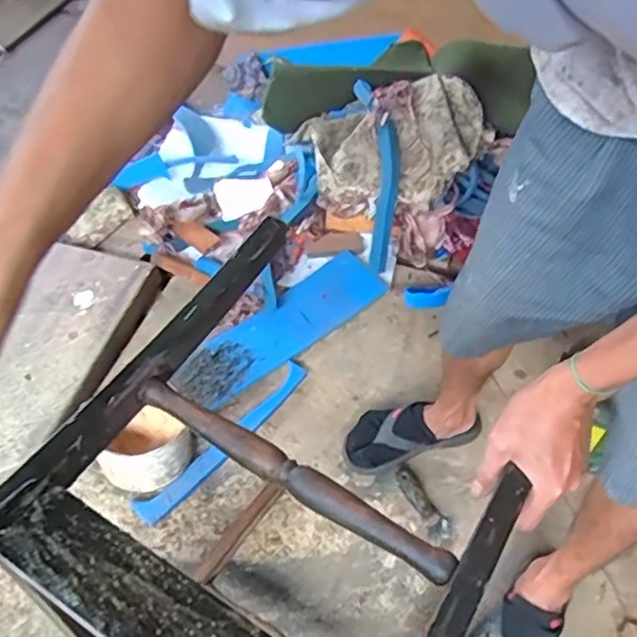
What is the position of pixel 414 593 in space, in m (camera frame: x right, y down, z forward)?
(0.156, 0.447, 1.031)

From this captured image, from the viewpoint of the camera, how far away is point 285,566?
1057mm

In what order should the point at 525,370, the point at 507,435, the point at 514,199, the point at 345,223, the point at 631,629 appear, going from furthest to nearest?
1. the point at 345,223
2. the point at 525,370
3. the point at 631,629
4. the point at 514,199
5. the point at 507,435

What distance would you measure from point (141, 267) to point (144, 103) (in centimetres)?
108.7

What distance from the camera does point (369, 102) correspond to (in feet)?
4.688

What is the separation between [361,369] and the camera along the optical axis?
1312 mm

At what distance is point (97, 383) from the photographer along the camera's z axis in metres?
1.270

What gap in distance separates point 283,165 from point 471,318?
2.917ft

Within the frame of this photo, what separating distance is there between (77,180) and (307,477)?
30.2 centimetres

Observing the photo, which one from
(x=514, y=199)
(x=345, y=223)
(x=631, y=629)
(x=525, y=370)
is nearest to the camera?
(x=514, y=199)

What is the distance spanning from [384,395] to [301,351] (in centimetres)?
19.7

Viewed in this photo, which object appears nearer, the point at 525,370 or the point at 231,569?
the point at 231,569

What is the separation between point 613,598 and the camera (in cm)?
102.7

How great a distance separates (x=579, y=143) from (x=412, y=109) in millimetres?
870

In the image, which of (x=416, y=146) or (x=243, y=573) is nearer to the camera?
(x=243, y=573)

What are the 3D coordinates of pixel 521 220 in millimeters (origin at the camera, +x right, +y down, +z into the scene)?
(206, -99, 646)

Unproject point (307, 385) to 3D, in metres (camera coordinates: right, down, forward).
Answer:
(-0.022, 0.134, 1.279)

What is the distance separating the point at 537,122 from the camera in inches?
23.08

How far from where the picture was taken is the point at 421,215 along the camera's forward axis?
1441 millimetres

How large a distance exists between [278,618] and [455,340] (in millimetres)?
545

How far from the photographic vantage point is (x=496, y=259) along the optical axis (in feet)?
2.277

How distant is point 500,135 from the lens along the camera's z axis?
4.627ft

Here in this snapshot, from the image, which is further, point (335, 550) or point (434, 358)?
point (434, 358)
